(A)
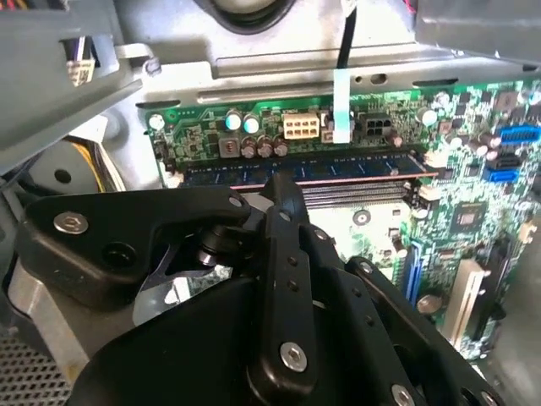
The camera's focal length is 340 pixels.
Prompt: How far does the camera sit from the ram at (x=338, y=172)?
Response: 17.6 cm

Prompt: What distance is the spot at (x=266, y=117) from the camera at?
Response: 18.4 cm

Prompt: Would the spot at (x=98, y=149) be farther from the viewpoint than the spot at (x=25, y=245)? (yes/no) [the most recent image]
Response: yes

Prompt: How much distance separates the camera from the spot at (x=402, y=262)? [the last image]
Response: 24.0 cm

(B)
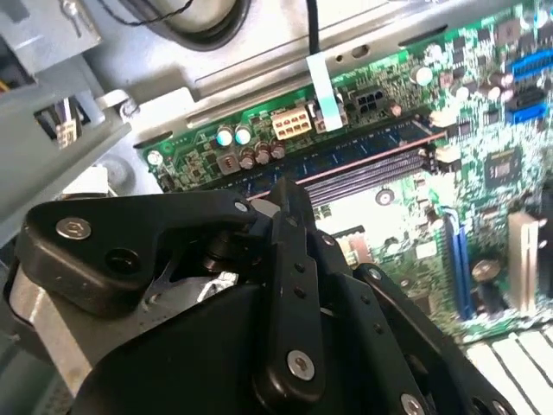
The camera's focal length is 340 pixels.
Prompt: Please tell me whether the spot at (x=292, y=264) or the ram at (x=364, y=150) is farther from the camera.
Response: the ram at (x=364, y=150)

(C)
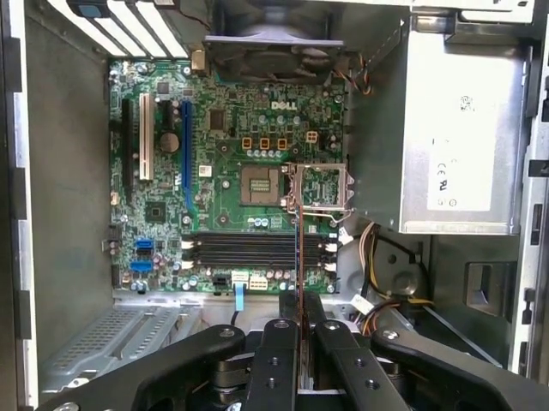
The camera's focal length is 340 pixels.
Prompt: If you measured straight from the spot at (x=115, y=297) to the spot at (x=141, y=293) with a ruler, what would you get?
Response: 2.9 cm

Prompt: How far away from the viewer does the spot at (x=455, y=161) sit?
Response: 22.1 cm

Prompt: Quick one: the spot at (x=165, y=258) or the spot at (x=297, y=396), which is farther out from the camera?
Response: the spot at (x=165, y=258)

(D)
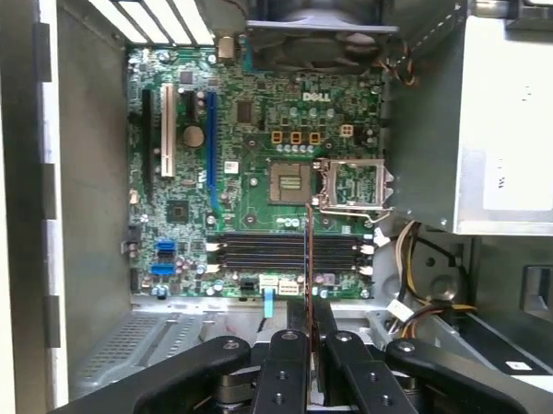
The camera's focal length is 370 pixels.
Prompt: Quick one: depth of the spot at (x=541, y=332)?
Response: 25.4 cm

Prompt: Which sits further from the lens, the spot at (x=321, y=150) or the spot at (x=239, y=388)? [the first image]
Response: the spot at (x=321, y=150)

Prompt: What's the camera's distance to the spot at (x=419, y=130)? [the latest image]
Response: 27.8 cm

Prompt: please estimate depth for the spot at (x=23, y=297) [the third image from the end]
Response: 6.8 cm

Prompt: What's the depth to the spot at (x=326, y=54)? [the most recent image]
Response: 26.6 cm

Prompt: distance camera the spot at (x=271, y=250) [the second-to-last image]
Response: 36.3 cm

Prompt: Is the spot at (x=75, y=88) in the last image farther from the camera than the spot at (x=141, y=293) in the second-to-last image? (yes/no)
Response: no

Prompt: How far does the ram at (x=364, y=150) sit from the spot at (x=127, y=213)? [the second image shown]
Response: 12.3 cm

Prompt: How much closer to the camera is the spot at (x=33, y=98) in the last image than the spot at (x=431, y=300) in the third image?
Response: 16.8 cm

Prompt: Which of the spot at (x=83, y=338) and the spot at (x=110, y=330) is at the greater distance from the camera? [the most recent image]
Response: the spot at (x=110, y=330)

